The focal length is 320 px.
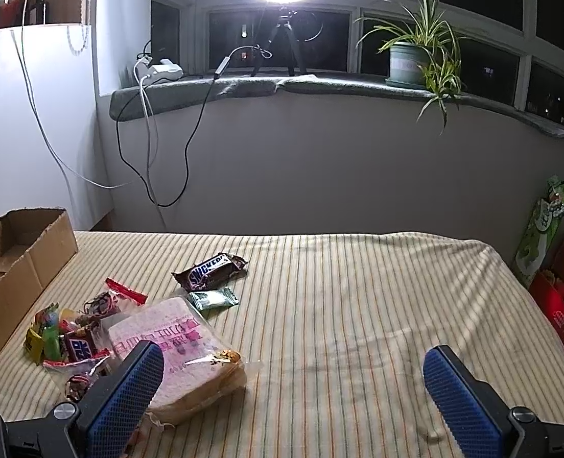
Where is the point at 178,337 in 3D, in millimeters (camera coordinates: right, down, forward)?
(-84, 86, 231)

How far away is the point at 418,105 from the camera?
61.4 cm

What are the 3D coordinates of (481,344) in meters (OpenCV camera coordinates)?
(0.195, 0.109, 0.246)

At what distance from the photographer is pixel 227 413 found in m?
0.202

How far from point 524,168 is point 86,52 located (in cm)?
114.9

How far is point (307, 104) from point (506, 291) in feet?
1.725

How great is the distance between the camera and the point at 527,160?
627 mm

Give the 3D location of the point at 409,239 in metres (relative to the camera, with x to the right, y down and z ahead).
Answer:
(0.172, 0.012, 0.401)

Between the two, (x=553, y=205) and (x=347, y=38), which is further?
(x=347, y=38)

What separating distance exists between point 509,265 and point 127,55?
1.315m

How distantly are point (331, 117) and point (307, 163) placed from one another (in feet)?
0.390

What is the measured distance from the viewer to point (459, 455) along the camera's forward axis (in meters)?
0.156

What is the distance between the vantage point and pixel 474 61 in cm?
114.6

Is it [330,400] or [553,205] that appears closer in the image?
[330,400]

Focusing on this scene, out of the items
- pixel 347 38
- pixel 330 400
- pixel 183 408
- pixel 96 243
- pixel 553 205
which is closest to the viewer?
pixel 183 408

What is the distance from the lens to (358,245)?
400mm

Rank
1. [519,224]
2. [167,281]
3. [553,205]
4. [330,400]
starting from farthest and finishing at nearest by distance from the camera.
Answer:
1. [519,224]
2. [553,205]
3. [167,281]
4. [330,400]

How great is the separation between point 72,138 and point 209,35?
0.960 meters

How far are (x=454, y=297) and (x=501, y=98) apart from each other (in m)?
1.473

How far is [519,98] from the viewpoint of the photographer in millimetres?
1148

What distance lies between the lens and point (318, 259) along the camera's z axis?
374mm

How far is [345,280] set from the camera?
341 millimetres
